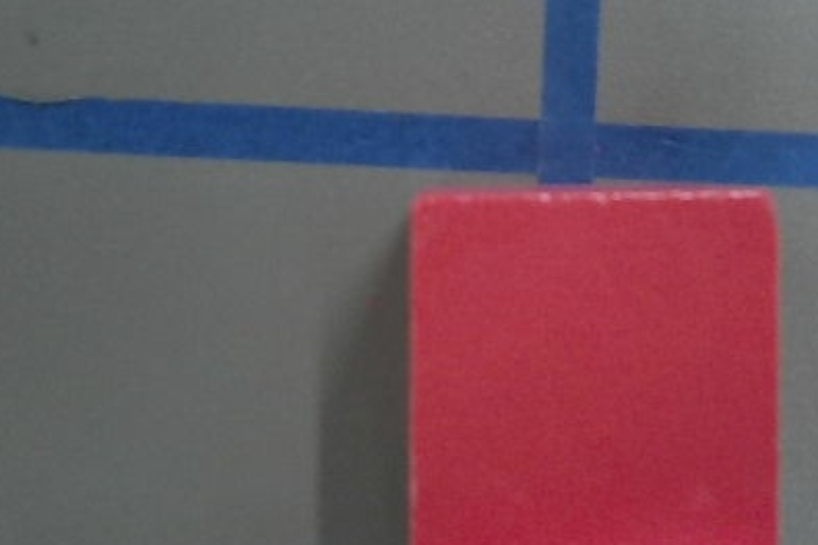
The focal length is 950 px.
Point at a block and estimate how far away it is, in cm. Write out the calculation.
Location: (595, 325)
Endpoints: (412, 381), (775, 381)
Size in pixels = 775 − 412 = 363 px
Physical size ≈ 5.1 cm
Depth = focal length × physical size ÷ size in pixels = 950 × 5.1 ÷ 363 = 13.3 cm
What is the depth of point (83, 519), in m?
0.176
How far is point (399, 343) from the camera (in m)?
0.176
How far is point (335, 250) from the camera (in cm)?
17.5
